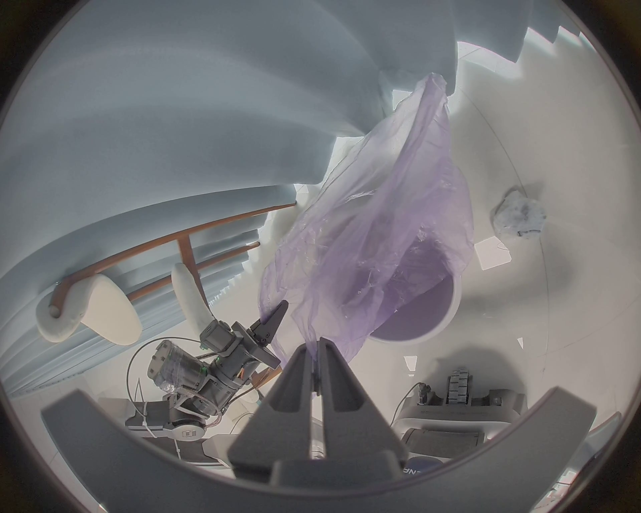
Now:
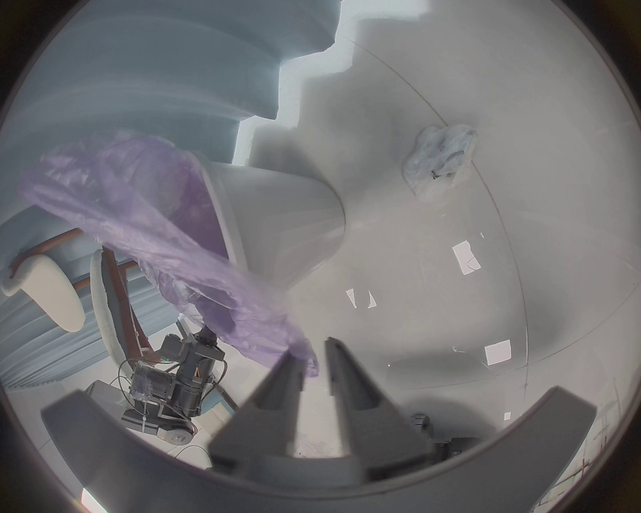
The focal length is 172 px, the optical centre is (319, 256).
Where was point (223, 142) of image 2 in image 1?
[323, 157]
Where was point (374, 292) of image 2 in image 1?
hidden
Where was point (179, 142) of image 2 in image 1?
[289, 155]
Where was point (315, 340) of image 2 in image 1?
hidden
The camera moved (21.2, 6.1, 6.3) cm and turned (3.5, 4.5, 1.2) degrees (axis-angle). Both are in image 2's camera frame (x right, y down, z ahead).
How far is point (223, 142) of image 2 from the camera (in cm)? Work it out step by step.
In image 1: (323, 157)
Lens distortion: too large to triangulate
Depth by eye: about 34.8 cm
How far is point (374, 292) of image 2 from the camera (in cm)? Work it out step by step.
In image 1: hidden, so can't triangulate
Depth by eye: about 32.8 cm
